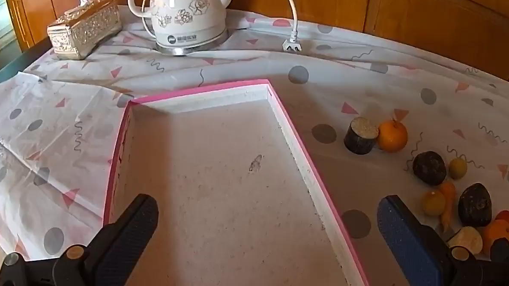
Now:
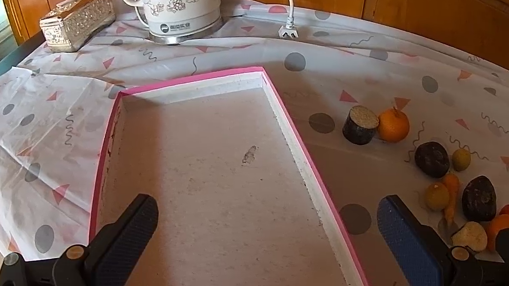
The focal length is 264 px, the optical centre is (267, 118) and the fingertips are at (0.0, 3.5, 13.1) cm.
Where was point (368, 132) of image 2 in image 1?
[368, 143]
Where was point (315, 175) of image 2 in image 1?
[319, 183]
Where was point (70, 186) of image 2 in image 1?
[80, 191]
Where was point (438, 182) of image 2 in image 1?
[435, 189]
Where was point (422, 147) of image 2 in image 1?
[419, 156]
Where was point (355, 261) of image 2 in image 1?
[356, 263]
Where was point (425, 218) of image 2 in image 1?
[423, 221]
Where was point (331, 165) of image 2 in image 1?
[333, 174]
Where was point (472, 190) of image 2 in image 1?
[468, 197]
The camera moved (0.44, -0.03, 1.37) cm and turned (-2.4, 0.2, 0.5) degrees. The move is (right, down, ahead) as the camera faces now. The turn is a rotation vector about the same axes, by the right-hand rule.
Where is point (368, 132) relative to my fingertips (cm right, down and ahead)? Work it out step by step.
Same point in image 1: (368, 143)
Lens distortion: small
Corrected for the turn = (368, 143) rotated by (2.4, -0.2, -0.5) degrees = (367, 131)
Shift in x = 367 - 368 = -1 px, too small to triangulate
Depth ≈ 26.1 cm
Right of the camera ≈ 10.6 cm
Down from the camera ≈ 1.5 cm
From the fingertips = (right, down, depth) - fingertips = (10.6, 1.5, 26.1) - (0.0, 3.5, 13.1) = (10.6, -2.0, 13.0) cm
Between the fingers? no
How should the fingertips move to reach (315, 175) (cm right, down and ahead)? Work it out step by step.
Same point in image 1: (319, 183)
Lens distortion: small
Corrected for the turn = (319, 183) rotated by (2.4, -0.2, -0.5) degrees = (318, 171)
Shift in y = 171 - 175 = -4 px, too small to triangulate
Depth ≈ 20.6 cm
Right of the camera ≈ 3.9 cm
Down from the camera ≈ 4.6 cm
From the fingertips = (right, down, depth) - fingertips = (3.9, 4.6, 20.6) - (0.0, 3.5, 13.1) = (3.9, 1.1, 7.5) cm
Between the fingers? no
